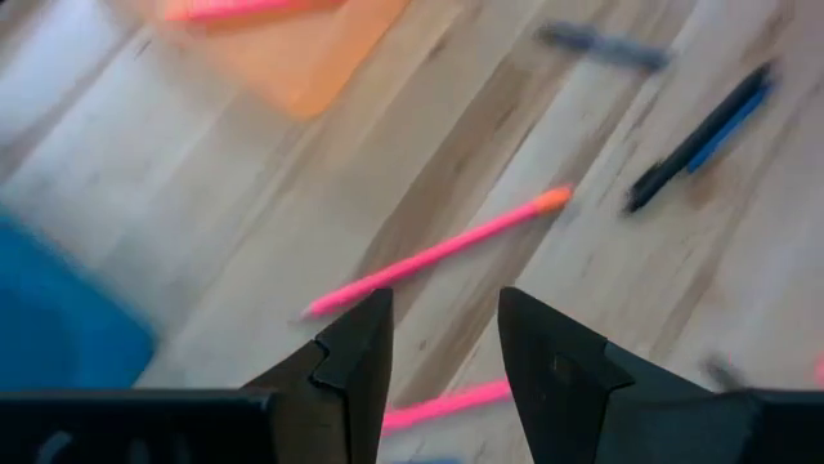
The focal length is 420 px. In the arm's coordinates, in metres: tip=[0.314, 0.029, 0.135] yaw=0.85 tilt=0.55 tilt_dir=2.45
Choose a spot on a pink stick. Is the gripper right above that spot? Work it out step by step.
Pink stick: pixel (438, 251)
Going straight down, the gripper lands at: (437, 316)
Error right in the image ≈ 0.000 m
Error up in the image ≈ 0.039 m
Image right, in the arm's axes = (cos(yaw), sin(yaw)) = (cos(0.85), sin(0.85)) = (0.660, 0.751)
Image up, in the arm's axes = (-sin(yaw), cos(yaw)) = (-0.751, 0.660)
Move = error right * image right + error up * image up = 0.000 * (0.660, 0.751) + 0.039 * (-0.751, 0.660) = (-0.029, 0.026) m
Goal = tip + move = (0.314, 0.029) + (-0.029, 0.026) = (0.285, 0.055) m
Length of the move = sqrt((-0.029)^2 + 0.026^2) = 0.039 m
Lined up (within 0.02 m)? 0.039 >= 0.02, so no
